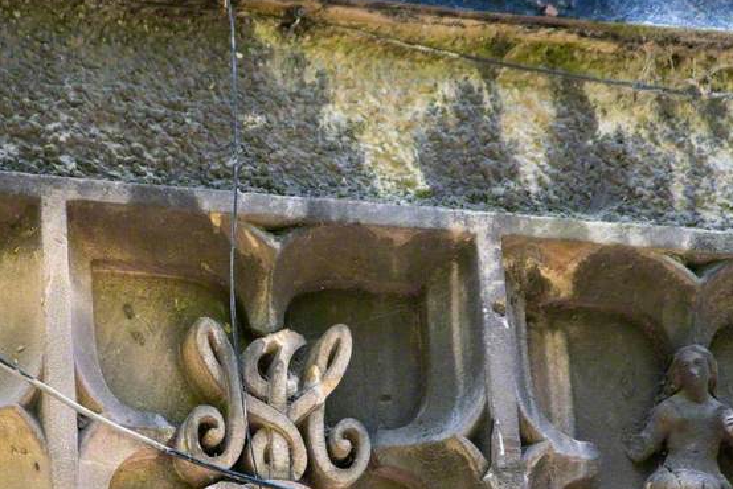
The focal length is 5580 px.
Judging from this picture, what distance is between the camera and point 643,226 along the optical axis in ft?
34.1

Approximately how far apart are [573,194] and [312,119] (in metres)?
0.55

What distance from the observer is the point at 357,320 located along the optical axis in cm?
1024

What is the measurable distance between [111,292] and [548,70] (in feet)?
3.80

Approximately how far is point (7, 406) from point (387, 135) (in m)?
1.29

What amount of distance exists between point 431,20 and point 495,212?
442mm

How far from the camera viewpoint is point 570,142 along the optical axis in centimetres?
1056

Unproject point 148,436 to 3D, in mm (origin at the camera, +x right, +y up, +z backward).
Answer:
(-371, -329, -9521)

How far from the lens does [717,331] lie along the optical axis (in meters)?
10.6

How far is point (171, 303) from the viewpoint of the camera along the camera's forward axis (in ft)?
32.8

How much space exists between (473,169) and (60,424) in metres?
1.33

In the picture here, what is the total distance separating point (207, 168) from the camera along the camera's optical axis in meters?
10.00

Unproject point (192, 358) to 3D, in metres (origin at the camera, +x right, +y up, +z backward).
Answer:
(-0.30, -0.20, -9.77)

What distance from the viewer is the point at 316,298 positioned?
1022 cm

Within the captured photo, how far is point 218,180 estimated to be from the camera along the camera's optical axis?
999cm

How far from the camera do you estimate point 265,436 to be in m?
9.68

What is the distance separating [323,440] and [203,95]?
0.75 meters

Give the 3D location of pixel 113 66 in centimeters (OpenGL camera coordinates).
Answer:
(-46, 32, -1005)
